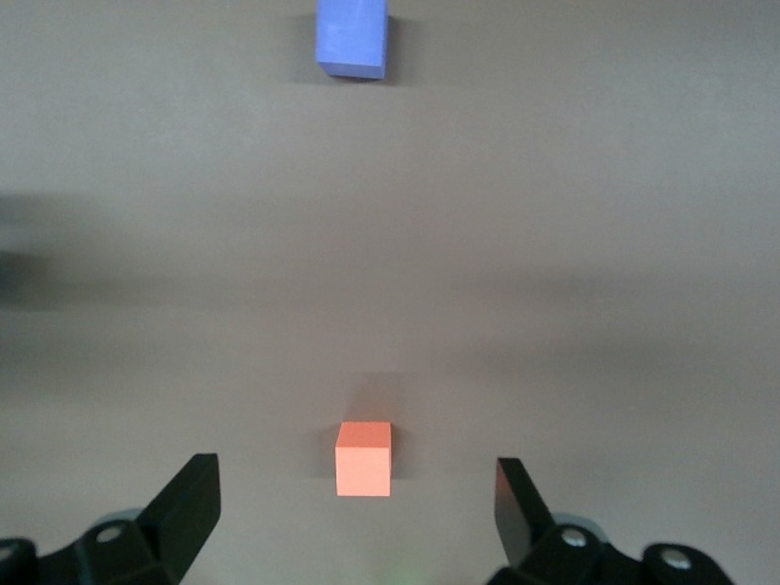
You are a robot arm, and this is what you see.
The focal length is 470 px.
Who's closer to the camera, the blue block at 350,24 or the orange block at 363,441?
blue block
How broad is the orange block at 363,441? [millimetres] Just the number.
62
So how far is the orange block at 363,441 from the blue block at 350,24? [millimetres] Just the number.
427
